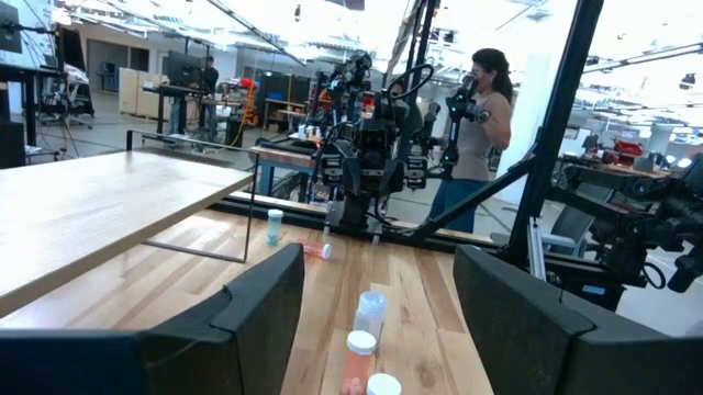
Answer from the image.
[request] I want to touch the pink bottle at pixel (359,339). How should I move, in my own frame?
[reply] Shift 0 inches to the left, 7 inches down and 7 inches forward.
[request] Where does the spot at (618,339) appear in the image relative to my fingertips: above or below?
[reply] The spot at (618,339) appears below the fingertips in the image.
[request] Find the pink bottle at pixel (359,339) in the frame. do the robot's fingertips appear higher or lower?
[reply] In the frame, the robot's fingertips appear higher than the pink bottle at pixel (359,339).
